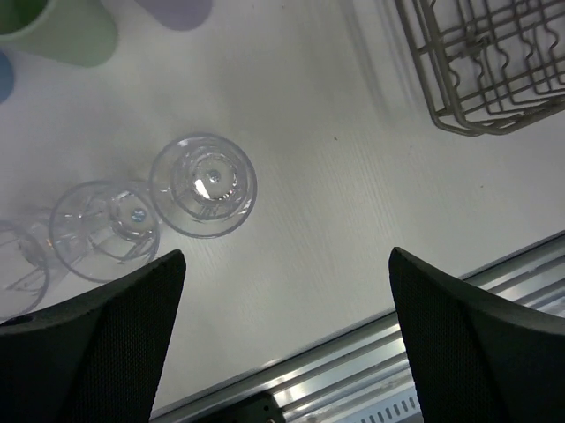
If the camera wanted to lean toward the green cup at 71,31, which way would it lean, right or left? Format: JSON

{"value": "left"}

Swinging the camera to the right, is the dish rack at 489,56 lost from view earlier or later than the middle of the current shot? Format: JSON

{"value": "later"}

Seen from the camera, to align the gripper with the blue cup at 6,72, should I move the gripper right or left? Format: JSON

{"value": "left"}

After a vertical flip (top swapped with bottom), which half of the image would the blue cup at 6,72 be in, left or right? Format: JSON

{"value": "left"}

